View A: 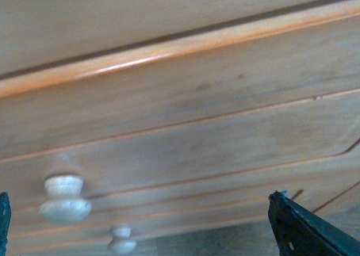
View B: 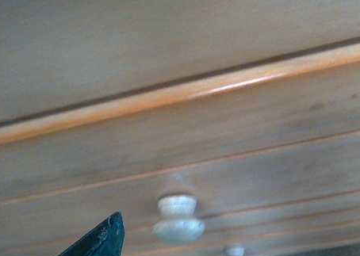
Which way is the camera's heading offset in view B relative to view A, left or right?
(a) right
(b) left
(b)

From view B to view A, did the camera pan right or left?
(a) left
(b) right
(b)

